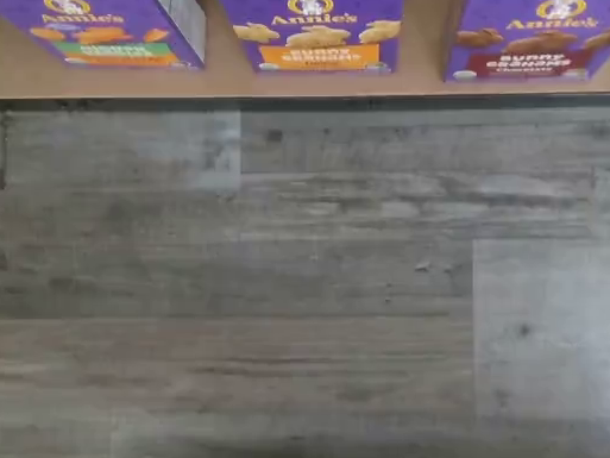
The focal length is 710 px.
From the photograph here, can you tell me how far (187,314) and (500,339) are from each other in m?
0.331

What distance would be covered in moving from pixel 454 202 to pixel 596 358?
0.702 feet

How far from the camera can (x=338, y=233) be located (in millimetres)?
764

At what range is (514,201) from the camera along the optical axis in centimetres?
75.1

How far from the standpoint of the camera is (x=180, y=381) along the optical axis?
2.498 feet

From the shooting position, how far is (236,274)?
769 millimetres

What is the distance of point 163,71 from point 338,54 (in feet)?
0.609

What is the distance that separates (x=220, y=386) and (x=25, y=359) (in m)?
0.215

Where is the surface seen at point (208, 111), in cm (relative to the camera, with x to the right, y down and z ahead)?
(-10.5, -12.8, 79.3)

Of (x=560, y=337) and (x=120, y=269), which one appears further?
(x=120, y=269)

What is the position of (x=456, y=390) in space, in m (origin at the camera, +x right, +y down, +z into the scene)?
(0.157, 0.167, 0.734)

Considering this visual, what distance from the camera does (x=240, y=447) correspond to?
2.453 feet

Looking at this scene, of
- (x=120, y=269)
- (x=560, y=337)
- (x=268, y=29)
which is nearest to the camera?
(x=268, y=29)

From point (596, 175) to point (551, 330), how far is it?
167 millimetres

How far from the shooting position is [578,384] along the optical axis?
723 millimetres

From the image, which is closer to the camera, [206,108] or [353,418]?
[353,418]

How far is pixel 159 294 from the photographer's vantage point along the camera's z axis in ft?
2.541

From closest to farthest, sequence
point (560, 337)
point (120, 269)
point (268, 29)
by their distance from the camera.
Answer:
1. point (268, 29)
2. point (560, 337)
3. point (120, 269)

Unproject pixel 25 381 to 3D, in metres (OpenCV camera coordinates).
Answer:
(-0.301, 0.164, 0.777)

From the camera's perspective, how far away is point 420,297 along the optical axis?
748 millimetres

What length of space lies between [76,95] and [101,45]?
10.1 cm

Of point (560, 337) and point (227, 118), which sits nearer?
point (560, 337)

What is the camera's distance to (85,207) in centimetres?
79.3
